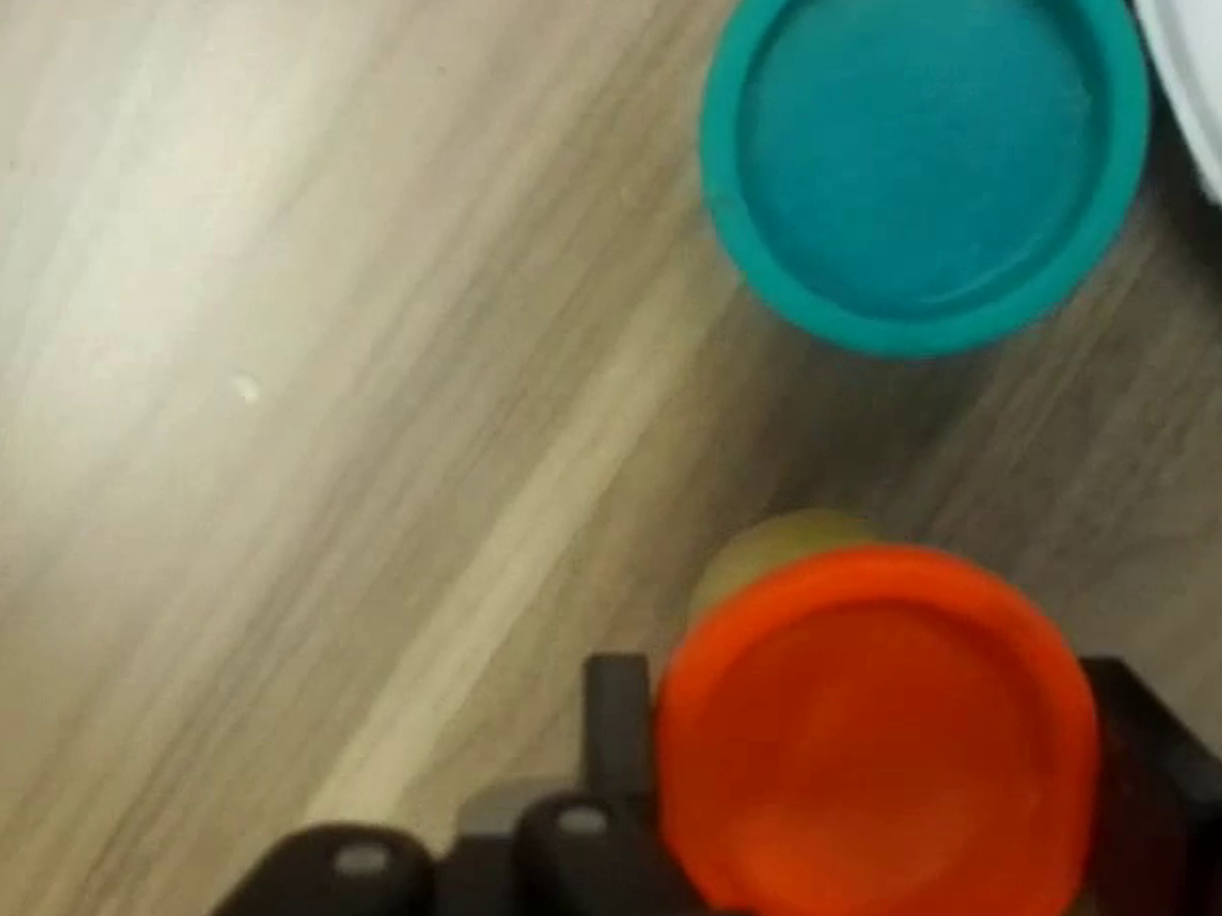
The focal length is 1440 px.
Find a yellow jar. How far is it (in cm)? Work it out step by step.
Pixel: (875, 791)
Opposite edges: (661, 693), (1089, 854)
Apparent size = sqrt((1089 - 661)**2 + (854 - 693)**2) = 457 px
Real size ~ 4.9 cm
Depth = focal length * real size / apparent size = 1440 * 4.9 / 457 = 15.4 cm
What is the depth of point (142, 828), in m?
0.249
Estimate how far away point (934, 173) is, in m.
0.169
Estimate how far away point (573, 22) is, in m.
0.210
